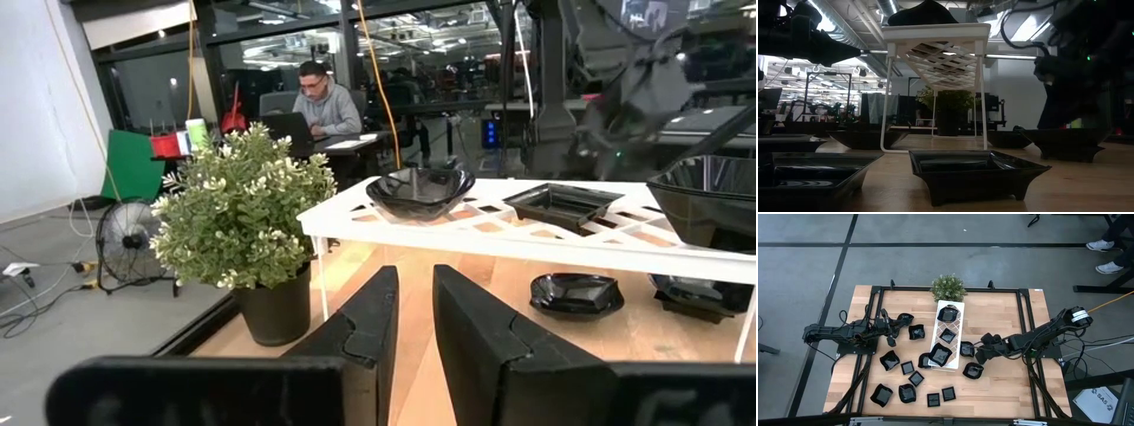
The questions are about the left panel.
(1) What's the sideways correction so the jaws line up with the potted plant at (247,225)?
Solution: Relative to the jaws, the side-to-side position of the potted plant at (247,225) is 12.0 cm left.
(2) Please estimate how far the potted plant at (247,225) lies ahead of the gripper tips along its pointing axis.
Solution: The gripper's remaining advance to be level with the potted plant at (247,225) is 19.3 cm.
